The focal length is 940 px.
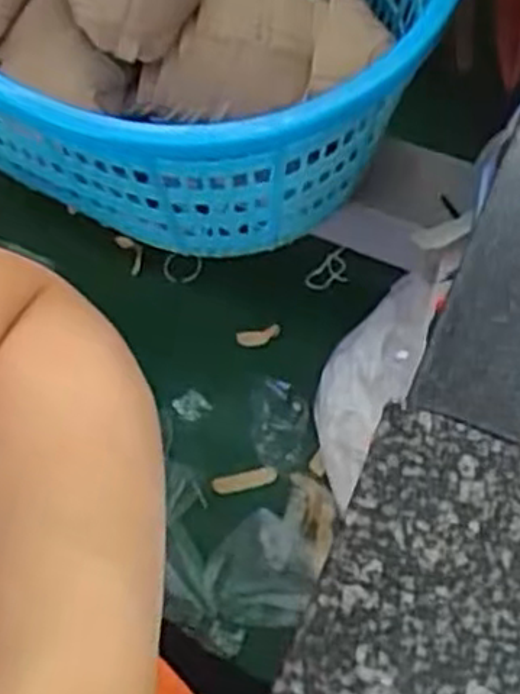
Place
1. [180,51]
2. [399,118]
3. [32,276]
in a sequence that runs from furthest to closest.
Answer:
[399,118]
[180,51]
[32,276]

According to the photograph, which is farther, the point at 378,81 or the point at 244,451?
the point at 244,451

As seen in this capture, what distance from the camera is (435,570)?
1.251ft

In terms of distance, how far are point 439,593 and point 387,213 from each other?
0.714 meters

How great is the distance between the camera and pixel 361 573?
381 mm

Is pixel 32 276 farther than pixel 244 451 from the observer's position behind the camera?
No

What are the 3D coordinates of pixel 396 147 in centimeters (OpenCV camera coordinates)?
(15.6, -23.0, 106.7)

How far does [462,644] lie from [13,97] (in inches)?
22.61

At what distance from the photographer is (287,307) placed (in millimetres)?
1299

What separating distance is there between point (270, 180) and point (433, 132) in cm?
32.9

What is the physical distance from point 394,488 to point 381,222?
0.687 meters

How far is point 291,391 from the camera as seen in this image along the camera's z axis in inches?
46.29

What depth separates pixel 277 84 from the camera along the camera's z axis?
0.956 m

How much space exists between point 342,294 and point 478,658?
3.078 feet

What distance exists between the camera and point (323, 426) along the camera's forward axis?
110.9cm

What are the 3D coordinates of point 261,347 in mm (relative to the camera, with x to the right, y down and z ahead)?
(2, -2, 1216)

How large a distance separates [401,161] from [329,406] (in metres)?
0.293

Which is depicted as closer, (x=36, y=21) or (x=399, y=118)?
(x=36, y=21)

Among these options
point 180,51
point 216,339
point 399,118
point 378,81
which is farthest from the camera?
point 216,339

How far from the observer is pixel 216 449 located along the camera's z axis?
3.901 ft

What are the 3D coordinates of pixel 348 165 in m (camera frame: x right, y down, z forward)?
(0.086, -0.176, 0.901)

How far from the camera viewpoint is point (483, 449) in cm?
40.0

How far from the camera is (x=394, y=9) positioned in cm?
99.7
